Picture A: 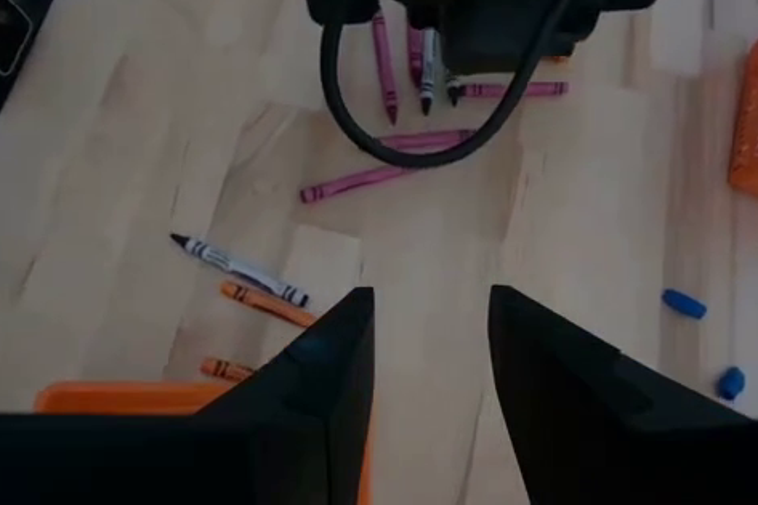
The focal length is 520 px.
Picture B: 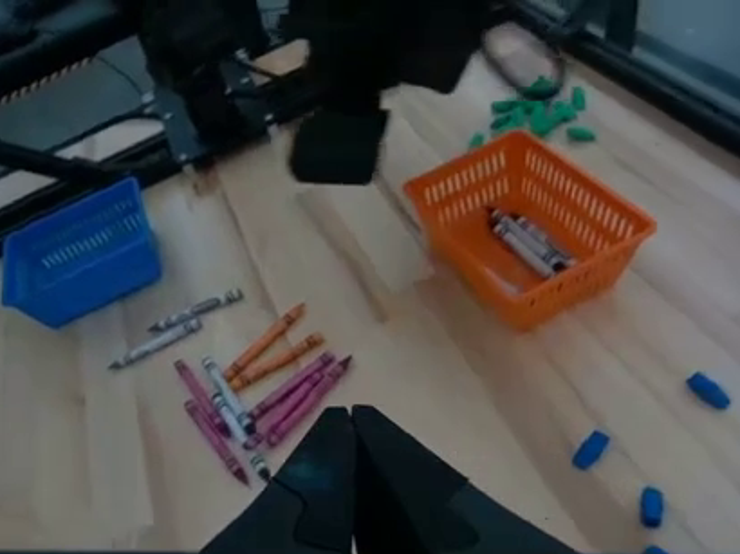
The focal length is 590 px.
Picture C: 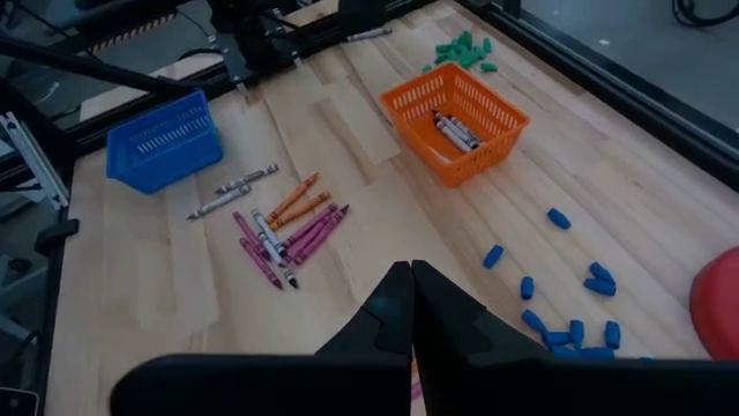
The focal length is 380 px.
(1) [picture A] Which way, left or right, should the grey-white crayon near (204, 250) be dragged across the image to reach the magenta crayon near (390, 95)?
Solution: right
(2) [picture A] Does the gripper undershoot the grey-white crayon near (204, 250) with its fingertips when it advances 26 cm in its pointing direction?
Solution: no
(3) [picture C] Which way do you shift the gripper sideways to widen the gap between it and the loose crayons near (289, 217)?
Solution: right
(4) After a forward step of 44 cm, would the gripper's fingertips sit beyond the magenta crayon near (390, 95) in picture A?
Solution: yes
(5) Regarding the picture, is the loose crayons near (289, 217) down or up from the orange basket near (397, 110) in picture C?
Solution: down
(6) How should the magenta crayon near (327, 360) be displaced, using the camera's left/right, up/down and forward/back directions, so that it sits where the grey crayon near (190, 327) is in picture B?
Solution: left by 11.7 cm; up by 2.5 cm; forward by 6.9 cm
